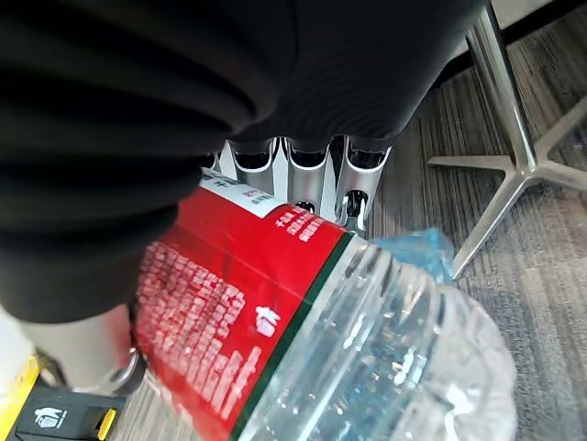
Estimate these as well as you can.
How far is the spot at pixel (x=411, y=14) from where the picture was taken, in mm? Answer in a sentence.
From the lens, the spot at pixel (x=411, y=14) is about 48 mm away.
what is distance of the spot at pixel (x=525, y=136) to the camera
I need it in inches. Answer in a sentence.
The spot at pixel (x=525, y=136) appears at a camera distance of 17.9 in.
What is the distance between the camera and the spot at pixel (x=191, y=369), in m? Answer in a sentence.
The spot at pixel (x=191, y=369) is at a depth of 0.075 m.
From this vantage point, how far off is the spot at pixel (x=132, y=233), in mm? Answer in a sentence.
The z-distance from the camera to the spot at pixel (x=132, y=233) is 57 mm.
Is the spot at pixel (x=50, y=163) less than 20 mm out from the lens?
No
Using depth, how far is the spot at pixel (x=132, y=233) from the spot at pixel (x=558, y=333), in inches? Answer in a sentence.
Measured in 3D, the distance from the spot at pixel (x=132, y=233) to the spot at pixel (x=558, y=333) is 21.8 in.
